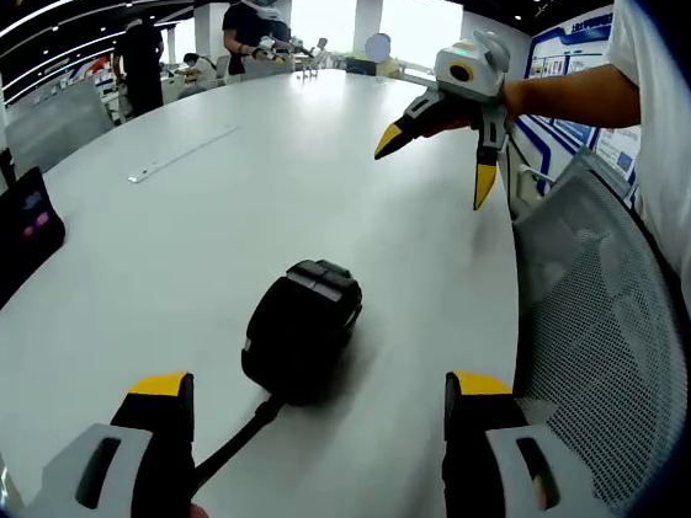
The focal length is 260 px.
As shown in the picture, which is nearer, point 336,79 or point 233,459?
point 233,459

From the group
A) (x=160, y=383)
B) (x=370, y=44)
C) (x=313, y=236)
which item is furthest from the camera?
(x=370, y=44)

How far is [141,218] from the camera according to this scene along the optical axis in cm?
27.6

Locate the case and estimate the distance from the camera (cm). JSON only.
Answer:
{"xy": [301, 326], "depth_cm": 12.2}

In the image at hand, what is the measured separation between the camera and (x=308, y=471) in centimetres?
12.9

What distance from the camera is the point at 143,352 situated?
16.4cm

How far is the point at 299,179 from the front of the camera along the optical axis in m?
0.368

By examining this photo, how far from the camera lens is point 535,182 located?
2.380 m

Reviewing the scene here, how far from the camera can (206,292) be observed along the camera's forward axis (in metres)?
0.218

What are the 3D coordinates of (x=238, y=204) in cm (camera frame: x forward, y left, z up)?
(31.2, 13.8, 7.0)

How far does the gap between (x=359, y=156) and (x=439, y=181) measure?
14.9 centimetres

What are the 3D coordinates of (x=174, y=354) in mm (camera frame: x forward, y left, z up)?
(170, 139, -80)

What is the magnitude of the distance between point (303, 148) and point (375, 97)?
2.120 ft

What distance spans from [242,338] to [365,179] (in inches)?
11.60

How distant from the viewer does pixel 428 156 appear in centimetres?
49.2

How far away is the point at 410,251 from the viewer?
288mm

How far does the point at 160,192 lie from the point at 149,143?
0.298 meters
